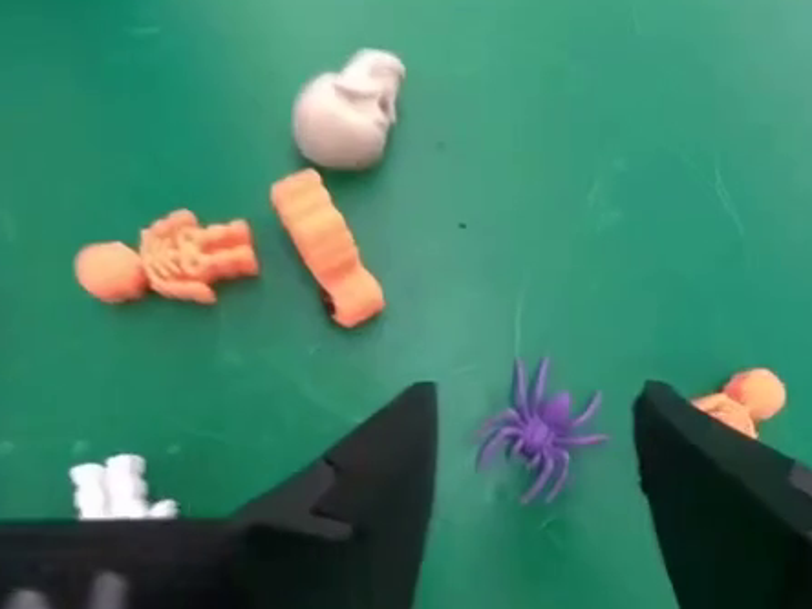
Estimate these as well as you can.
1. Someone behind the camera is looking at the orange skeleton. Which way should they turn their head to see the cream skull, right or left?
right
2. To avoid crossing, the arm entering from the image's left edge should take which object, the cream skull or the orange skeleton?
the orange skeleton
